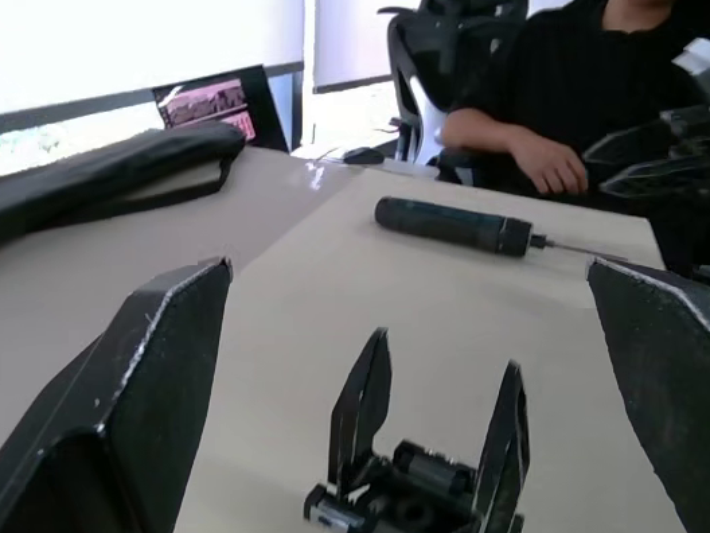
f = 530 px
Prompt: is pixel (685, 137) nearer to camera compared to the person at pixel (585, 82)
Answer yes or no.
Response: Yes.

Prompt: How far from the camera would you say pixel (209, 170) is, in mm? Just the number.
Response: 723

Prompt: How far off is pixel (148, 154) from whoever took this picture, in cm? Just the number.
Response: 64.8

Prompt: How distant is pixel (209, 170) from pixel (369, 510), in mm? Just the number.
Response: 594

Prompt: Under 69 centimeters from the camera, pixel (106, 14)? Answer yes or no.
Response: No.

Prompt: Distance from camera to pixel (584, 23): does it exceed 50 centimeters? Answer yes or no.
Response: Yes.

